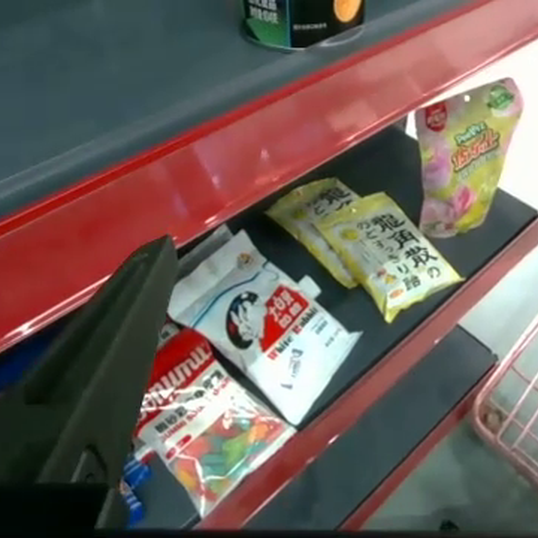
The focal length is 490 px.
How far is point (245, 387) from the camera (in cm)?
56.1
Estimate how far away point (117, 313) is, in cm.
9.7
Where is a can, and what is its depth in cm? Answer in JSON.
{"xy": [289, 24], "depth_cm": 22.6}
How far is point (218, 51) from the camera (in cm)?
23.8
